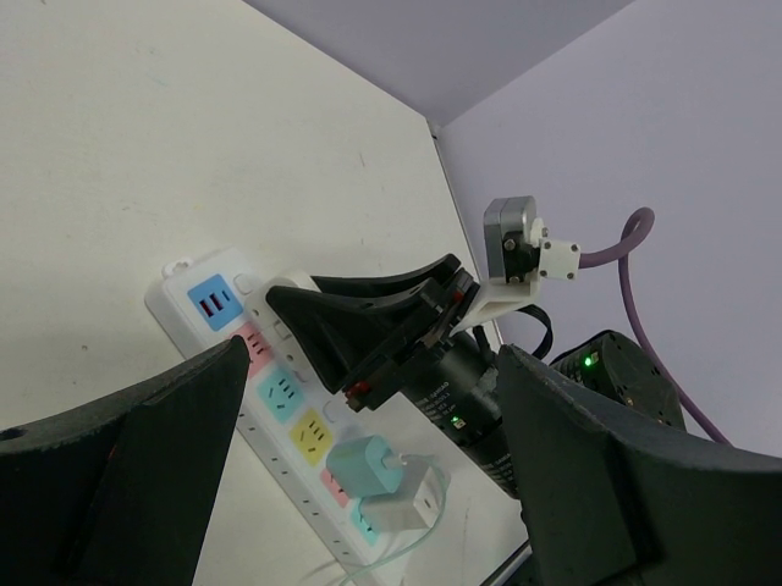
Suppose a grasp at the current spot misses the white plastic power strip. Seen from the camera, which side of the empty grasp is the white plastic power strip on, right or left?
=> Left
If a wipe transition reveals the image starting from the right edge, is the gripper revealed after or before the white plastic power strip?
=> Before
